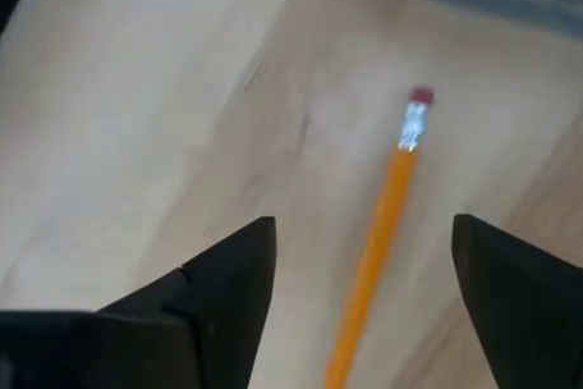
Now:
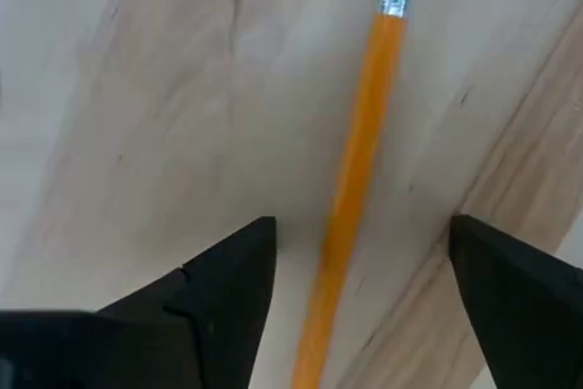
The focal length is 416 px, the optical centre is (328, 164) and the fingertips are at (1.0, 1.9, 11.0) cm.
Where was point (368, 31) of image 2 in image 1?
[390, 157]
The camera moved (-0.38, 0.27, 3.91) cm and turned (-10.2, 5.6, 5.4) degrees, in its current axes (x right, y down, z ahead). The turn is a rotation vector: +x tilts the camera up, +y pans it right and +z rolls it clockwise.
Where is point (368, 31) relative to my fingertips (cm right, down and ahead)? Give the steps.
Match in image 1: (390, 157)
Lens distortion: small
Without the rotation = (390, 157) rotated by (10.2, -5.6, -5.4) degrees = (345, 78)
Parallax in y = 78 - 31 = 47 px
Pixels from centre = 78 - 164 = -86 px
Depth = (focal length · move down - pixels from centre · move ahead) / parallax = (416 · 0.27 - (-86) · 3.91) / 47 = (112.32 - (-336.26)) / 47 = 448.58 / 47 = 9.5 cm
Right of the camera = (x - centre x) · depth / focal length = (368 - 328) · 9.5 / 416 = 0.9 cm
Down from the camera = (y - centre y) · depth / focal length = (31 - 164) · 9.5 / 416 = -3.0 cm
From the fingertips = (right, down, depth) - fingertips = (0.9, -3.0, 9.5) - (1.0, 1.9, 11.0) = (-0.1, -4.9, -1.5) cm
Would closing now pinch that exact spot? no
